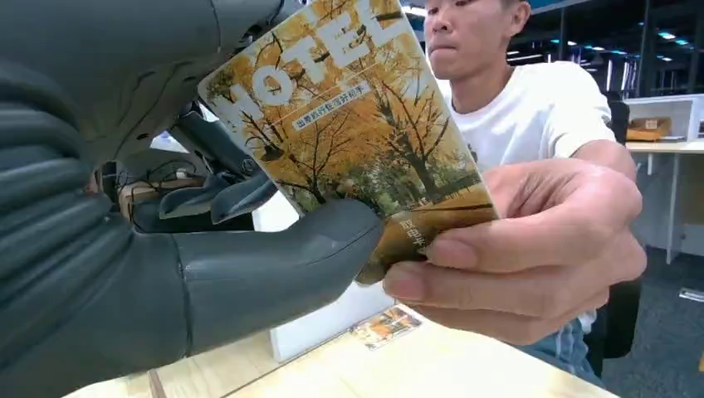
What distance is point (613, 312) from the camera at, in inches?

About 29.9 in.

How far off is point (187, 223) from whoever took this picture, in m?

About 0.816 m.

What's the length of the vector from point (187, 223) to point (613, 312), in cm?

About 95.2 cm.

